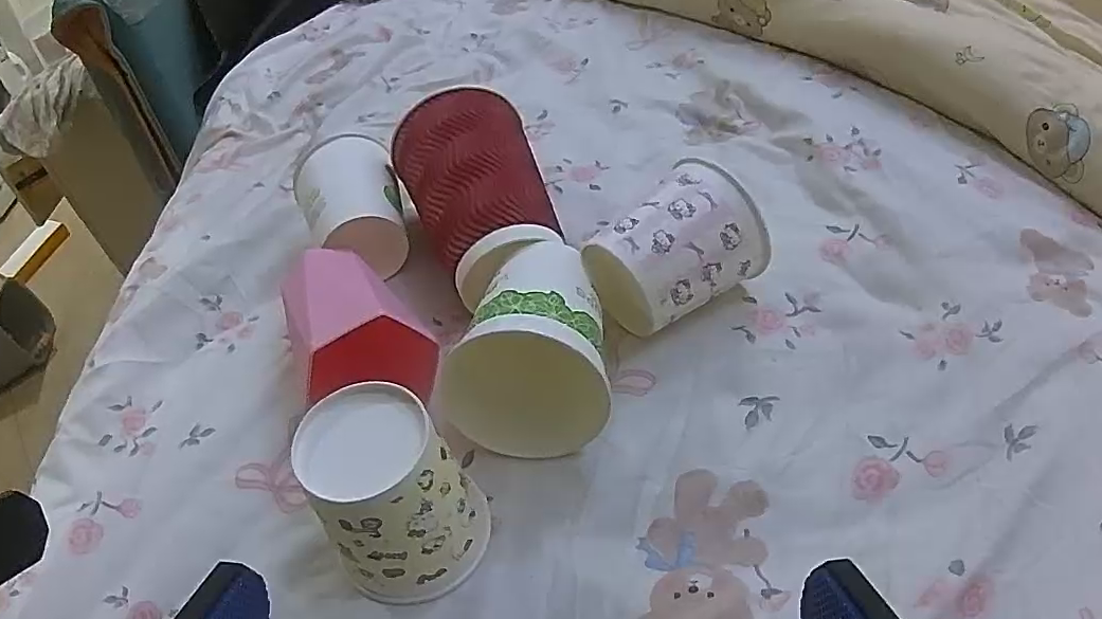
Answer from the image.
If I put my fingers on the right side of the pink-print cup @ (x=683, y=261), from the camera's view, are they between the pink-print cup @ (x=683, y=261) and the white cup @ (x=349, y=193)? no
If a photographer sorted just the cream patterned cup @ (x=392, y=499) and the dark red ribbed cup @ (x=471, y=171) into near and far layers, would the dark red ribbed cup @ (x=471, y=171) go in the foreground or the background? the background
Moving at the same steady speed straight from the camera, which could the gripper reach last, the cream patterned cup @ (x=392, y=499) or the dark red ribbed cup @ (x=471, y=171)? the dark red ribbed cup
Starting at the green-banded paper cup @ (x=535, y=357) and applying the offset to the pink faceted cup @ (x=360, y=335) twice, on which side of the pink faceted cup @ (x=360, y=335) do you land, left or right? left
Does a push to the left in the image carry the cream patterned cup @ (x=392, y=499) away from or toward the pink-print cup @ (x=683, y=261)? away from
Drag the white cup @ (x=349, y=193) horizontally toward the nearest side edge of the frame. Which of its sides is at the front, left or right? left
